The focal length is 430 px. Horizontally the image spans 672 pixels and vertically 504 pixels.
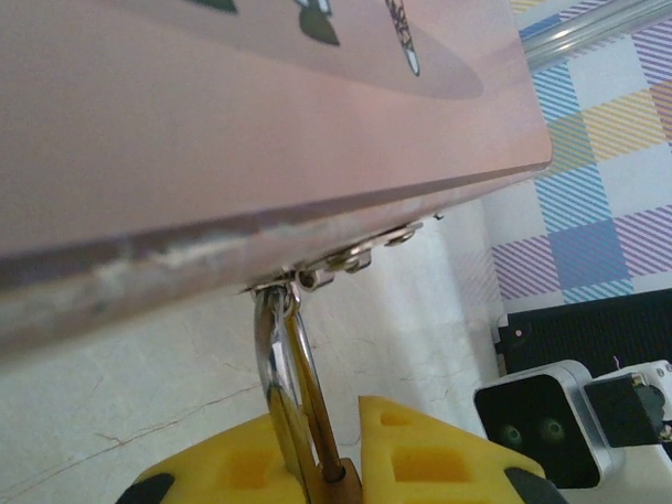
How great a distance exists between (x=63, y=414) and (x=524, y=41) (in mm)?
790

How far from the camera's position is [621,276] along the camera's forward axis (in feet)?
1.975

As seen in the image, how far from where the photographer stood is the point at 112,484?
0.348 ft

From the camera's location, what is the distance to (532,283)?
2.161 feet

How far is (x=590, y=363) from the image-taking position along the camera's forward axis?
1.445 feet

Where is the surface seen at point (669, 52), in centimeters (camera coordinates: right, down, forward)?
(47.8, -28.6, 61.9)

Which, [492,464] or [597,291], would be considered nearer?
[492,464]

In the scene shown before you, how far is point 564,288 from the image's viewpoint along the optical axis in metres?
0.636

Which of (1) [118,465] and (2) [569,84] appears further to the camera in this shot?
(2) [569,84]

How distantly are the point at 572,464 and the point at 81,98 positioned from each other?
18.3 cm

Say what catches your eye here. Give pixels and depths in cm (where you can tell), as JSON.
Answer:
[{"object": "small metal hasp", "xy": [342, 259]}, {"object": "silver shackle", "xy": [278, 355], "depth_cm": 6.2}]

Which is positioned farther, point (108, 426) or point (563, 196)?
point (563, 196)

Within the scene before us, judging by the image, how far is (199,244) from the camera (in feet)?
0.125

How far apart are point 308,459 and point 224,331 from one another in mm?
94

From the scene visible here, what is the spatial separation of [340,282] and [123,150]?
196 mm

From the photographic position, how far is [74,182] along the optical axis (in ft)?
0.103

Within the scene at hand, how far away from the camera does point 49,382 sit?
100mm

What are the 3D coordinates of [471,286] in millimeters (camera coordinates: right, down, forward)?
(149, 38, 476)
